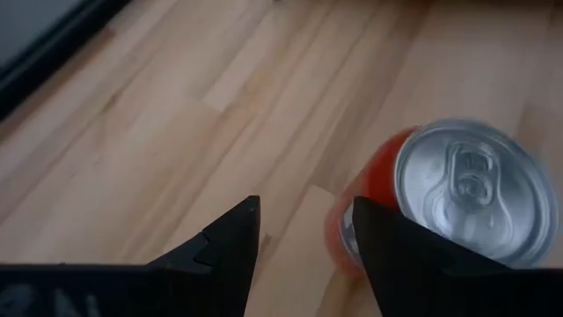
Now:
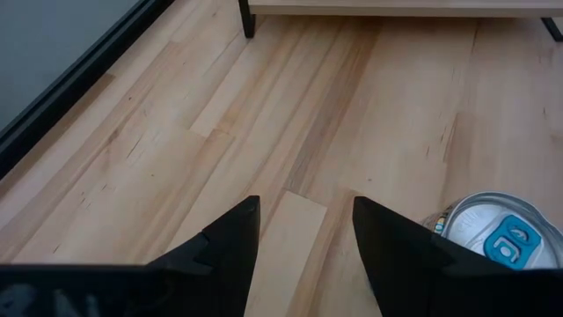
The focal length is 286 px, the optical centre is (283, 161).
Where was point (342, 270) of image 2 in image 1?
hidden
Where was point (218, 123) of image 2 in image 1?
[236, 96]
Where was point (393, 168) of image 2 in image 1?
hidden
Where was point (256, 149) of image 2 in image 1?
[279, 129]
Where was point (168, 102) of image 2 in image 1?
[178, 66]
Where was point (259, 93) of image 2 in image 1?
[286, 63]
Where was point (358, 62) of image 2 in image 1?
[406, 35]
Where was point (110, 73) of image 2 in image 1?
[112, 27]
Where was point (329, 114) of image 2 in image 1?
[369, 94]
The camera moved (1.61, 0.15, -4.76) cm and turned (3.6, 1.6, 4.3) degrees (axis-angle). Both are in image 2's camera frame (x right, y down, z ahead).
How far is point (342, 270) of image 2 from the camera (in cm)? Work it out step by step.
Same point in image 1: hidden, so can't triangulate
Estimated depth ≈ 23.7 cm
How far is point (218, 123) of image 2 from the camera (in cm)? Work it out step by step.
Same point in image 1: (236, 96)
Lens distortion: small
Corrected for the turn = (236, 96) rotated by (-3.6, -1.6, -4.3) degrees = (224, 118)
Shift in x = 224 - 218 = 6 px, too small to triangulate
Estimated depth ≈ 30.1 cm
